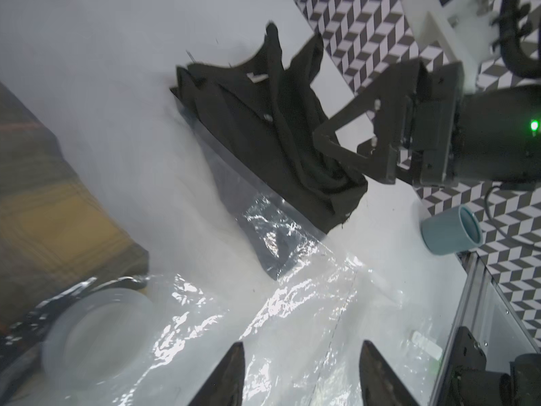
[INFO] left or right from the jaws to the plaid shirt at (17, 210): left
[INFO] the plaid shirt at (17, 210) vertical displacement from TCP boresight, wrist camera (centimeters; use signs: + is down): -3.0
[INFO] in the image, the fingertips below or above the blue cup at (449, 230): below
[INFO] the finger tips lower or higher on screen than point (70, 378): higher
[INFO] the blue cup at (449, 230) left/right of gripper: right
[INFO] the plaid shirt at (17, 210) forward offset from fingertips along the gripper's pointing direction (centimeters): 5.2
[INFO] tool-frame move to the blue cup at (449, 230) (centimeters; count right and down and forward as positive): (29.2, 12.0, 27.6)
